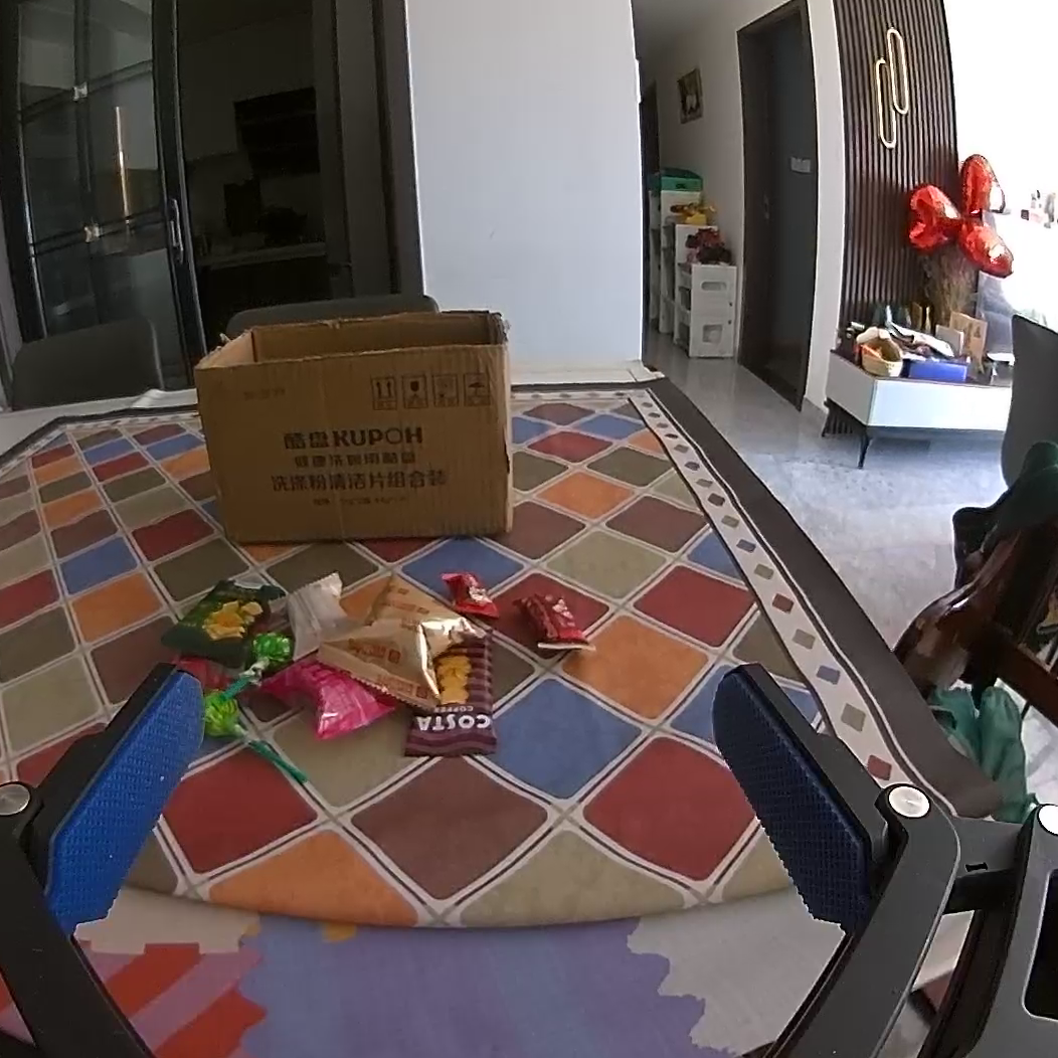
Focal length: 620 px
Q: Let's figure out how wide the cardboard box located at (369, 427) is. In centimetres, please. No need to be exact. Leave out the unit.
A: 22
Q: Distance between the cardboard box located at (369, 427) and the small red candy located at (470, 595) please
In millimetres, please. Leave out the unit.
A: 138
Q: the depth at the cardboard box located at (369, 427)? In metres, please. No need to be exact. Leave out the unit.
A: 0.43
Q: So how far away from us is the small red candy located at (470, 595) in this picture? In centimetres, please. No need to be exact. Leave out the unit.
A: 39
